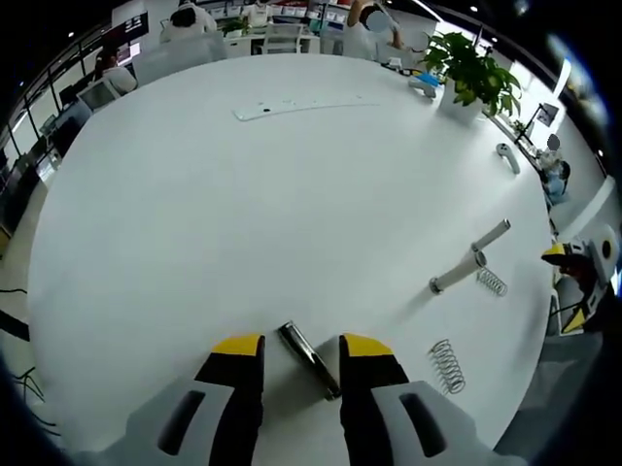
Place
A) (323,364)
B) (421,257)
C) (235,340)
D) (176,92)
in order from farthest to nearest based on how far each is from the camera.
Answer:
(176,92) > (421,257) > (323,364) > (235,340)

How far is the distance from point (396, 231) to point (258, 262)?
0.13m

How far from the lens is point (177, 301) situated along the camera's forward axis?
0.13 metres

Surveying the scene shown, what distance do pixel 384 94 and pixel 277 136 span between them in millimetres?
384

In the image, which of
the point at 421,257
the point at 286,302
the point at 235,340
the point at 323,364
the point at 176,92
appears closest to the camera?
the point at 235,340

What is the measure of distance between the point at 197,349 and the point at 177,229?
0.329ft

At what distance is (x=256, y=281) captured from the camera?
0.467 ft

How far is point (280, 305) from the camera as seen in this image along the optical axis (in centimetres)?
13.6

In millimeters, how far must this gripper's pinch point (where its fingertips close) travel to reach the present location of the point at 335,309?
32

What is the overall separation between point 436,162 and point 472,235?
5.31 inches

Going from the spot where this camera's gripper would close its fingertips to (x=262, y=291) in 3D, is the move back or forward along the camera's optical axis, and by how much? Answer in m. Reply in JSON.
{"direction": "forward", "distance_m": 0.024}

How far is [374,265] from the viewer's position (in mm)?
159

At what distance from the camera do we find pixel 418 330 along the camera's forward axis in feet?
0.45

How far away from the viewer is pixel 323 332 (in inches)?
5.12

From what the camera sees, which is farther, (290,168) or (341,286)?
(290,168)

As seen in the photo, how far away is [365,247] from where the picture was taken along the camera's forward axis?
167mm

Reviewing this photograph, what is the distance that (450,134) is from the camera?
1.162ft

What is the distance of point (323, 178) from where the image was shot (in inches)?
7.91

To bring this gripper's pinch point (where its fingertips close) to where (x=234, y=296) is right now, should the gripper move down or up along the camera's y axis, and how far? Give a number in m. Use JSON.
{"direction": "up", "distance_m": 0.021}

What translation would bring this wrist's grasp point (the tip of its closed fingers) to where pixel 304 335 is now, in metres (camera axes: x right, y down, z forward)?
(-0.004, 0.004, 0.012)

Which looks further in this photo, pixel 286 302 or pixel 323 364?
pixel 286 302

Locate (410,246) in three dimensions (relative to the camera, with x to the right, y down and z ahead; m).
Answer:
(0.098, 0.003, 0.173)

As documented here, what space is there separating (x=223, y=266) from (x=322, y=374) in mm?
103

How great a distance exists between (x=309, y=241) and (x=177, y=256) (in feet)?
0.36

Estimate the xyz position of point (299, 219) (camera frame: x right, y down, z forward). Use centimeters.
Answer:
(-0.5, -1.9, 17.2)

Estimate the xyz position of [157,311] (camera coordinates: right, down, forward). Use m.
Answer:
(-0.110, 0.052, 0.119)
